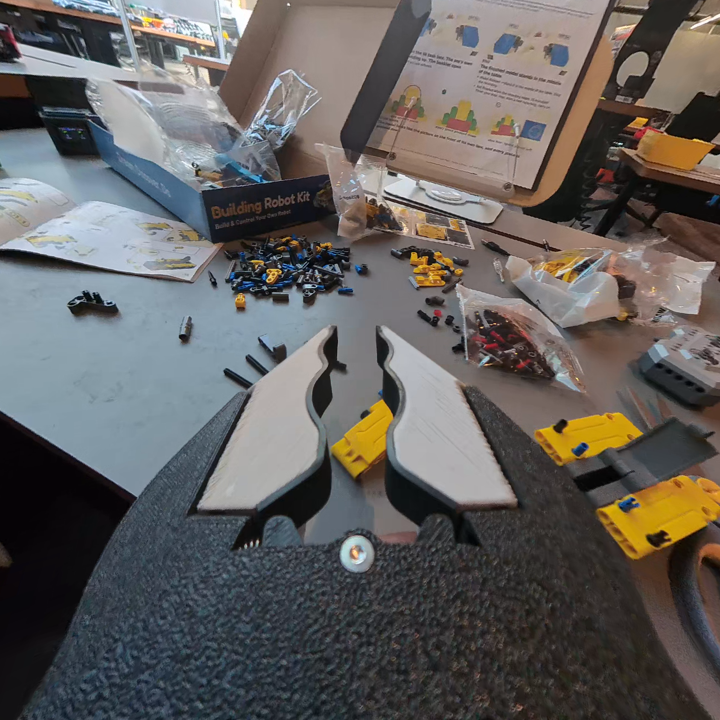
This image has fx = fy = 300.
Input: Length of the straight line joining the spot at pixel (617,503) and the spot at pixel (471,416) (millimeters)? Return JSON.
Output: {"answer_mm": 143}
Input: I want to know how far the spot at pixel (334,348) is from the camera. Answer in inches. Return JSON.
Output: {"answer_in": 5.2}
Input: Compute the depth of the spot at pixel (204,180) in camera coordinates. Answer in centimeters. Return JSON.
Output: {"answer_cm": 41.8}
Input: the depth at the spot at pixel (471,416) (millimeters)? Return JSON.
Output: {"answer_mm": 86}
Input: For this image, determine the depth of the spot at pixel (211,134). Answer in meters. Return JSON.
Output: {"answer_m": 0.397}
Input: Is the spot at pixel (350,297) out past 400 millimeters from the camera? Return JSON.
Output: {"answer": false}
